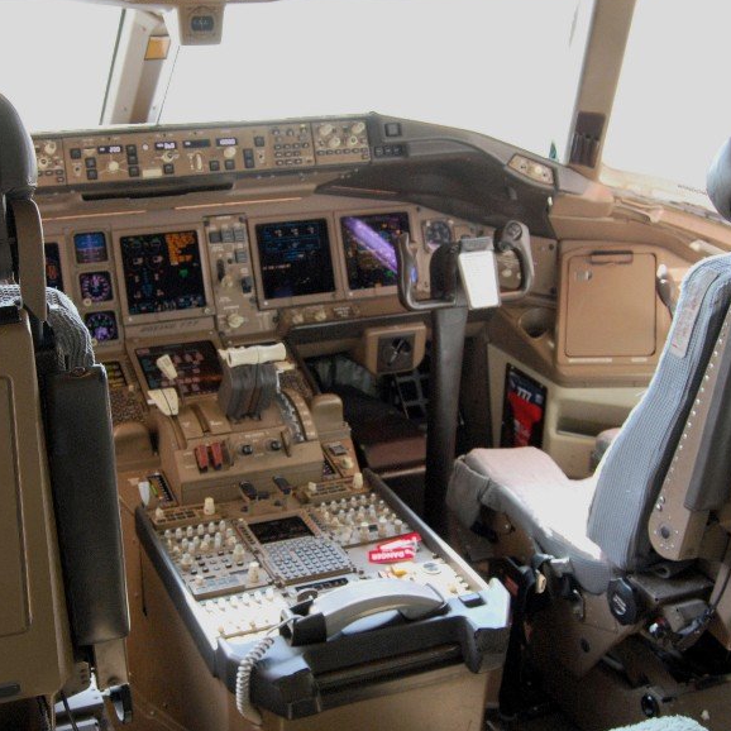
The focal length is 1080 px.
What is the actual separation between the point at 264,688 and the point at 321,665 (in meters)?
0.13

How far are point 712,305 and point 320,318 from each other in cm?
185

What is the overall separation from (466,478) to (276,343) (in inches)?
32.8

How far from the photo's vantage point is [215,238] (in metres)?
3.58

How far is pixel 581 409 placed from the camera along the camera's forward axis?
3670 mm

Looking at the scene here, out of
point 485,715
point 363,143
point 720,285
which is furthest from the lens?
point 363,143

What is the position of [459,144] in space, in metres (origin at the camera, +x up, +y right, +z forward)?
(0.71, 0.30, 3.45)

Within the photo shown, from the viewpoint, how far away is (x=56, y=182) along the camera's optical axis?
308 cm

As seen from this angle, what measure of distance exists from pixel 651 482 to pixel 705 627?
335 mm

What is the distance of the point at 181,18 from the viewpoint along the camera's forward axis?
10.2ft

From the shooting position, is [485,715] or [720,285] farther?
[485,715]

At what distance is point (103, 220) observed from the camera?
345 centimetres

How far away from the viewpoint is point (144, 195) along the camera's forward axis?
3.38 meters

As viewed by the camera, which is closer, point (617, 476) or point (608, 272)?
point (617, 476)

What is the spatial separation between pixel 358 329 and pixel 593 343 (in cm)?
80

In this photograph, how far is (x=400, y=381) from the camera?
13.4ft

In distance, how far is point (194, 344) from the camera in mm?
3542

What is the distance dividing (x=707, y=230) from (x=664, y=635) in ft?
5.57

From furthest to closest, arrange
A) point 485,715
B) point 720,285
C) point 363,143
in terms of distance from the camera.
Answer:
point 363,143, point 485,715, point 720,285

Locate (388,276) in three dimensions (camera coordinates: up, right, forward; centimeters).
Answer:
(32, 8, 381)

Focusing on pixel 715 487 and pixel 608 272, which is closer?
pixel 715 487

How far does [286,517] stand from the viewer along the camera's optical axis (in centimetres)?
303

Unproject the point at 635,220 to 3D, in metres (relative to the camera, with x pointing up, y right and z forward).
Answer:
(0.50, 0.92, 3.67)
